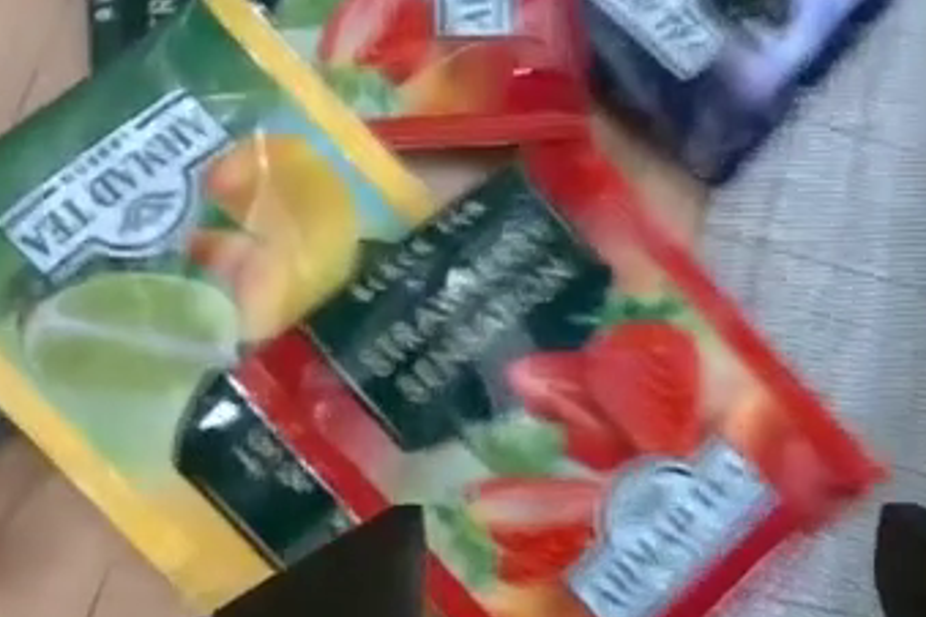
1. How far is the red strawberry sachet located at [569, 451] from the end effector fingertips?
2.4 cm.
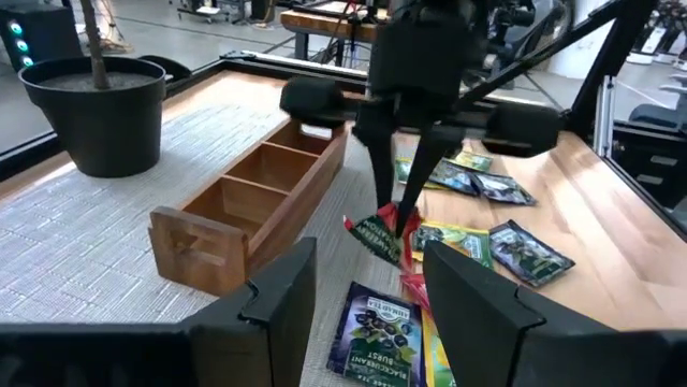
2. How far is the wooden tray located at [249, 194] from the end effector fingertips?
22.0 cm.
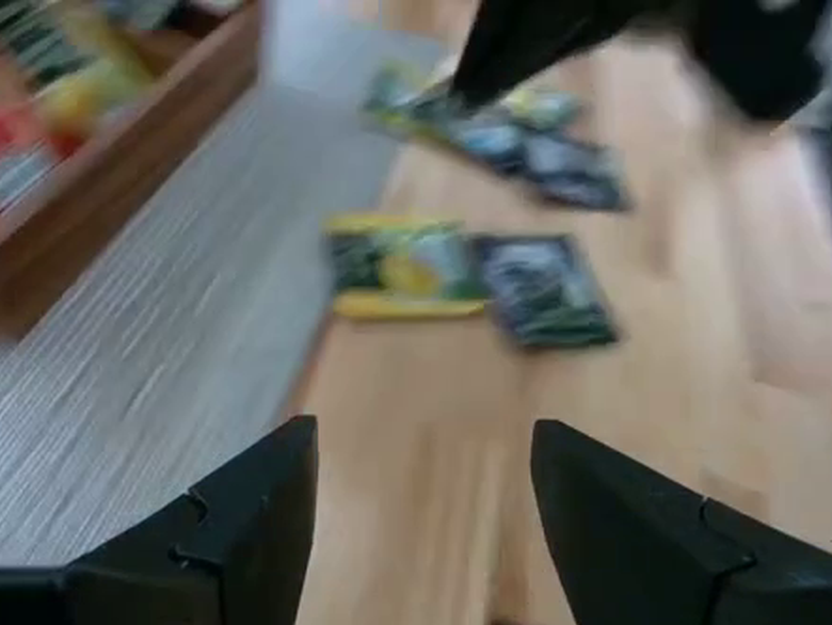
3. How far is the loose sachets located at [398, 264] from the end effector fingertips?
21.1 cm.
